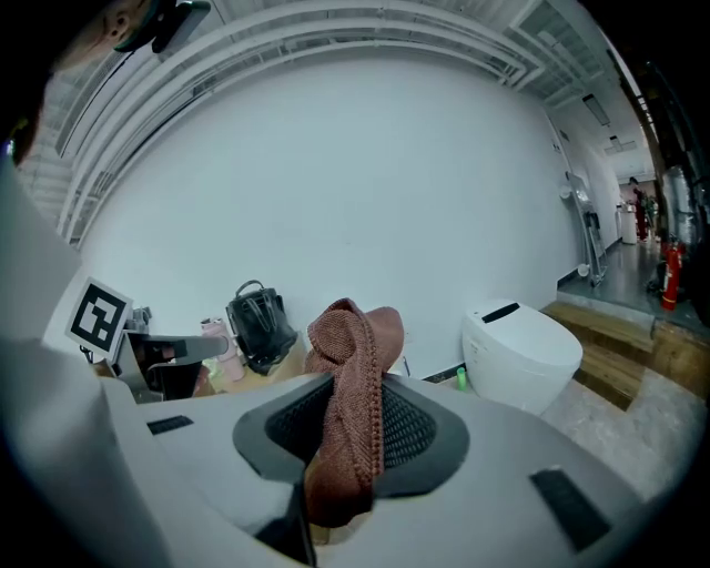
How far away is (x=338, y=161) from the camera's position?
31.79 inches

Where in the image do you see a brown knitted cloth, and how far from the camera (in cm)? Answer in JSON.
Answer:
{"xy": [354, 383], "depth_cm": 8.4}

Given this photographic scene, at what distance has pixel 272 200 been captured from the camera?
81.3 cm

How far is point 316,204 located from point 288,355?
0.76m

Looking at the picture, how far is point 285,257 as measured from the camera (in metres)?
0.86

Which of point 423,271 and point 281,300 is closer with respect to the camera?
point 281,300

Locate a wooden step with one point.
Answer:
(621, 334)

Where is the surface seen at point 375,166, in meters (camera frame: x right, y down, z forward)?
(0.114, -0.673, 0.822)

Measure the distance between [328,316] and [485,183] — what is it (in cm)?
138.6

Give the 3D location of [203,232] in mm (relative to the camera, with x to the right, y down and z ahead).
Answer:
(-943, -336, 803)

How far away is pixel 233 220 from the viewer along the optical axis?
2.659 ft

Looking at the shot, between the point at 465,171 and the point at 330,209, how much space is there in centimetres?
92.1

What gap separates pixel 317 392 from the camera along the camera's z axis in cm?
8.6

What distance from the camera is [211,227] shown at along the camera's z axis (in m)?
0.80

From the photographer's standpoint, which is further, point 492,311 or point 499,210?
point 499,210

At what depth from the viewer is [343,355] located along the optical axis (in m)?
0.10

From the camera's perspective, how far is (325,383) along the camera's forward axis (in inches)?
3.63

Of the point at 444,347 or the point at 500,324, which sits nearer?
the point at 500,324

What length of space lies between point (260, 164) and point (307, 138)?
322mm
